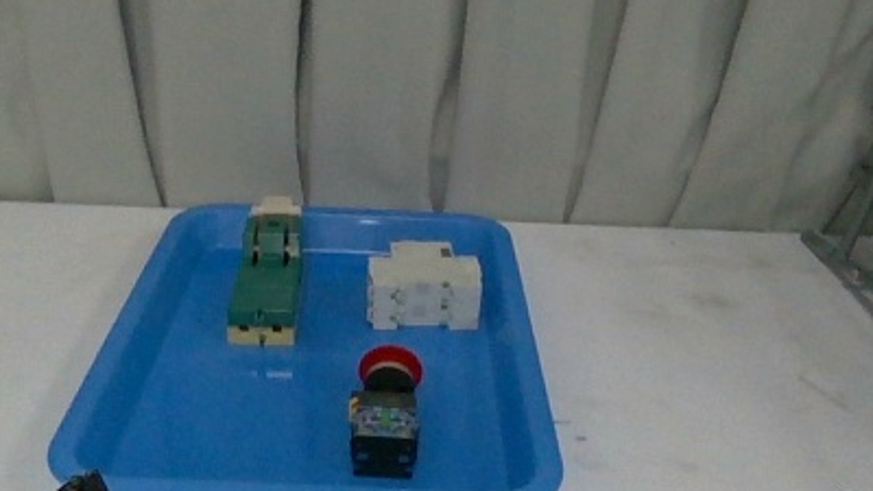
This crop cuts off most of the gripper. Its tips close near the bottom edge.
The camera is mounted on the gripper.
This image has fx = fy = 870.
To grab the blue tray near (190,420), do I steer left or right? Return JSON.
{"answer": "left"}

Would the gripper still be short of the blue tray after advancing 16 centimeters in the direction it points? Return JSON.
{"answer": true}

